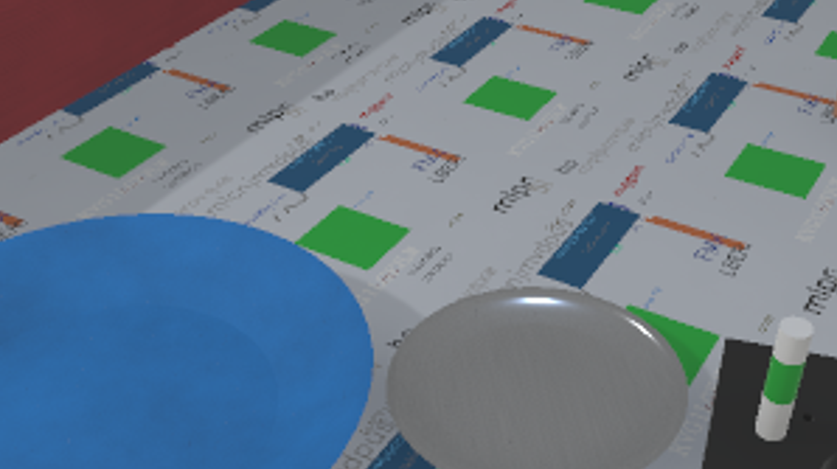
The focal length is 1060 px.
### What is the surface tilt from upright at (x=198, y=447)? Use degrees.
90°

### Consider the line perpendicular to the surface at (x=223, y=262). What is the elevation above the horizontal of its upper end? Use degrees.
60°

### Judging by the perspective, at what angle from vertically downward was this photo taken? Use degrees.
54°

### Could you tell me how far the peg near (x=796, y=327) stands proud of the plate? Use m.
0.06 metres

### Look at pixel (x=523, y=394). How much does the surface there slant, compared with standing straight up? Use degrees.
90°

